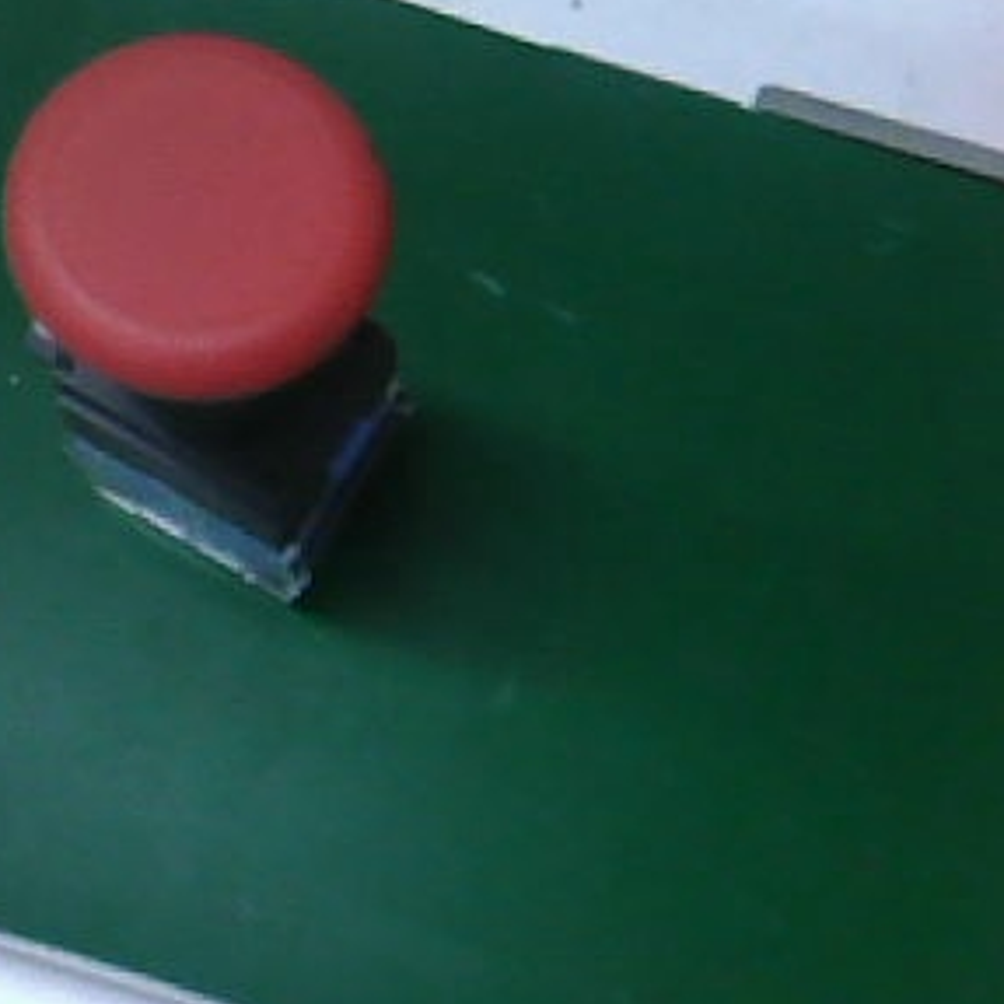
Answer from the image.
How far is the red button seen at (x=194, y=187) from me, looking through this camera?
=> 16.8 cm
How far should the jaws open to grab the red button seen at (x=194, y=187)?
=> 3.7 cm
